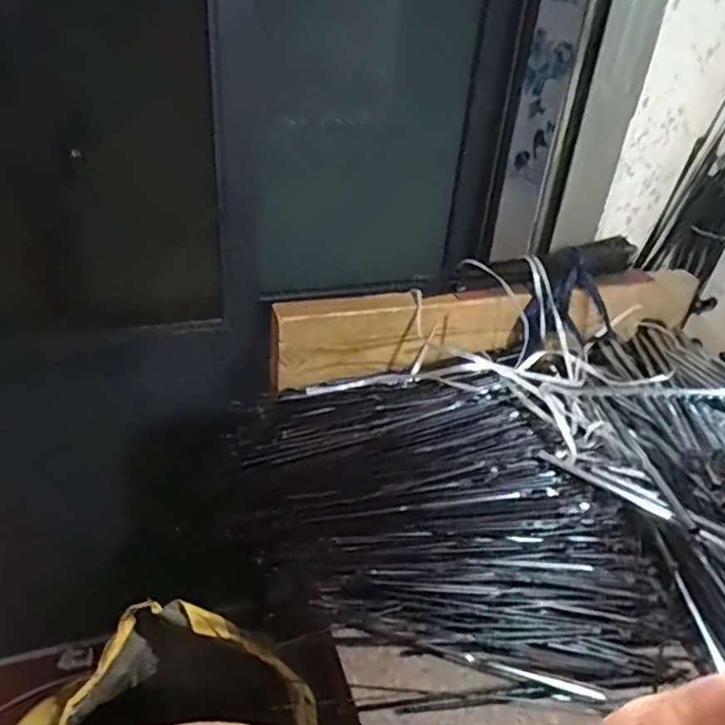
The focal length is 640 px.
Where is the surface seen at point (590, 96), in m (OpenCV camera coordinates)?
(0.259, -0.301, 0.727)

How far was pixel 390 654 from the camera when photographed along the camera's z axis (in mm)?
520

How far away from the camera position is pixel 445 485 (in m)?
0.600

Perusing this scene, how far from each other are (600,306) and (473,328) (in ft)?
0.571

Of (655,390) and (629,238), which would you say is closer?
(655,390)

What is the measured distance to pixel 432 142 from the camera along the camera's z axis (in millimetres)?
1572

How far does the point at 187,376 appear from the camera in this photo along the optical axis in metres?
1.159

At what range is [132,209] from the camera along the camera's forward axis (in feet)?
3.193

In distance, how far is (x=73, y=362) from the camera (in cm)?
103.2

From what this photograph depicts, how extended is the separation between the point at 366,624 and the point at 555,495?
205 mm

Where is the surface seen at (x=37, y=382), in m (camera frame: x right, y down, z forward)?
(-0.528, 0.033, 1.043)

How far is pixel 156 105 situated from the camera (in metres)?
0.780

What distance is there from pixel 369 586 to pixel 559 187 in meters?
0.538

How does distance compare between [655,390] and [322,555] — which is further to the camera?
[655,390]

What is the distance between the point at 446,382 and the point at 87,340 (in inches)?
24.02

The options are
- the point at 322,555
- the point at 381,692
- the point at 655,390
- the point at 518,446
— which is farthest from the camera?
the point at 655,390

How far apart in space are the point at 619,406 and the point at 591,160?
30.2cm

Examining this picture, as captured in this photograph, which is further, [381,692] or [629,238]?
[629,238]

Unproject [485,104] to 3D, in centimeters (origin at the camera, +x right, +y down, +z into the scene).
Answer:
(19.2, -40.1, 99.5)

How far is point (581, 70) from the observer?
73.6 centimetres

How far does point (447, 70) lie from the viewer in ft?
4.725

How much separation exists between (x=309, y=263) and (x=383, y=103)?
39.6 cm

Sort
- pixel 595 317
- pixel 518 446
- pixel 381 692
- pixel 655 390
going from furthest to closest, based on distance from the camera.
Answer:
1. pixel 595 317
2. pixel 655 390
3. pixel 518 446
4. pixel 381 692
